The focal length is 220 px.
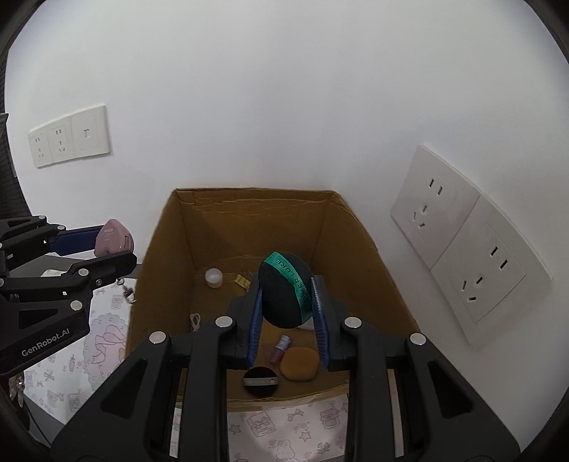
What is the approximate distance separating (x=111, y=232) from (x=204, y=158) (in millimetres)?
225

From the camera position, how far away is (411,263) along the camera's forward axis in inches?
7.70

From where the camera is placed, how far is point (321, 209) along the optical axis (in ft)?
1.270

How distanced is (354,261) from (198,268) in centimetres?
31.8

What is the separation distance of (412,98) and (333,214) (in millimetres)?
235

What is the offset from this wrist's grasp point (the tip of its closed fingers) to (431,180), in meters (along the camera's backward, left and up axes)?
(-0.033, -0.130, 0.077)

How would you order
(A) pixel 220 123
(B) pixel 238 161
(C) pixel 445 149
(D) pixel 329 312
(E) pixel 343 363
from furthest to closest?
(B) pixel 238 161
(A) pixel 220 123
(C) pixel 445 149
(D) pixel 329 312
(E) pixel 343 363

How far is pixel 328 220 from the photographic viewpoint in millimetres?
389

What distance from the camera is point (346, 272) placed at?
33.1 cm

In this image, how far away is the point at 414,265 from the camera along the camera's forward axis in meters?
0.192

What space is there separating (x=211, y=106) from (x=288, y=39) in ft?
0.486

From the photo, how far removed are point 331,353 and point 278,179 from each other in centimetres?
33.2

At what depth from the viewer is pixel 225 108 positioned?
0.279 m

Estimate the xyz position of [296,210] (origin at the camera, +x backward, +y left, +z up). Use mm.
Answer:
(-385, -20, 25)

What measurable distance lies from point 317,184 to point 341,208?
0.073m

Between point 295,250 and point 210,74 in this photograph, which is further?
point 295,250

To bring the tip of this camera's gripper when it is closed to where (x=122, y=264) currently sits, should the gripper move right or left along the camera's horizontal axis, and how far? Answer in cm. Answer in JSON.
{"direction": "left", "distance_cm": 11.0}

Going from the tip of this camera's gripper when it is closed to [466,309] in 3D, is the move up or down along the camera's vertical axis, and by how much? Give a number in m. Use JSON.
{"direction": "down", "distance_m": 0.029}

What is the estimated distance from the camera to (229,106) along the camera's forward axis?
278 millimetres

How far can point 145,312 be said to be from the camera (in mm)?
185

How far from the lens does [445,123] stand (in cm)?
13.9

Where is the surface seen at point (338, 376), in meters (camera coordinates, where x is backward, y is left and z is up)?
(-0.300, -0.089, -0.258)

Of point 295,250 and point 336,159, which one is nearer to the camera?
point 336,159

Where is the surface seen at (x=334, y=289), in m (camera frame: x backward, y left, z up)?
(-0.375, -0.087, -0.115)

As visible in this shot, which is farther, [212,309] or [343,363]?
[212,309]

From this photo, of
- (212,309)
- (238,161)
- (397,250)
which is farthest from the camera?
(212,309)

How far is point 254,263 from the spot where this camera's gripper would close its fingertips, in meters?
0.333
